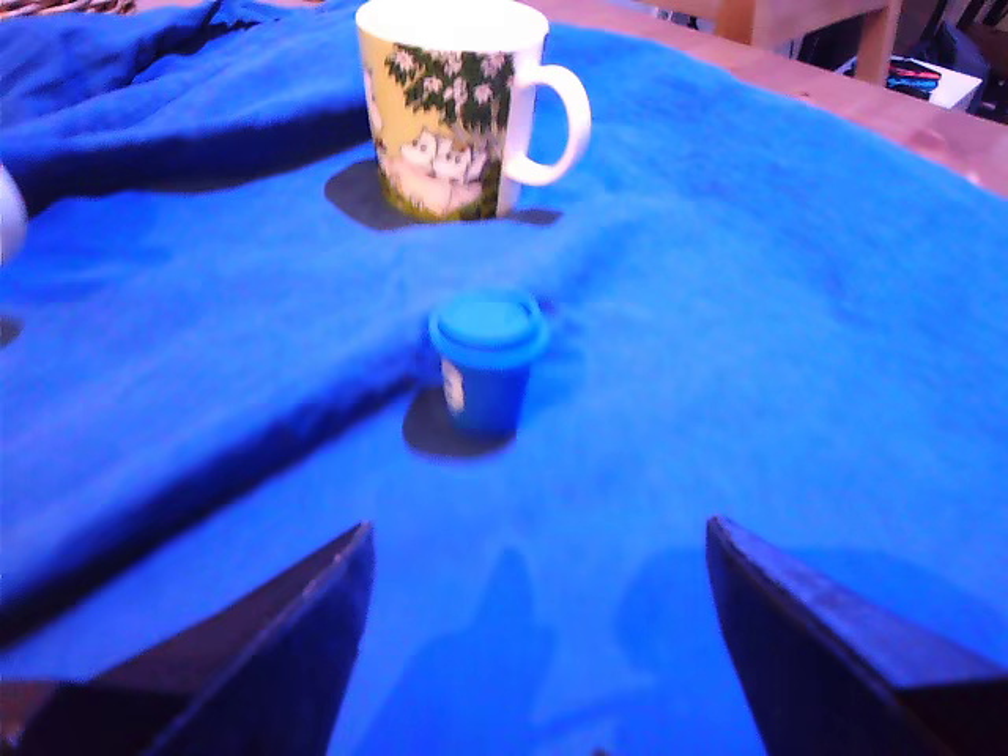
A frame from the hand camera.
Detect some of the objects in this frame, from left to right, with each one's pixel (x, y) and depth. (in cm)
1. white round object: [13, 210]; 22.7 cm
2. blue cloth: [218, 90]; 35.1 cm
3. yellow floral mug: [449, 104]; 29.5 cm
4. small blue cup: [489, 344]; 20.5 cm
5. blue cloth: [778, 317]; 29.5 cm

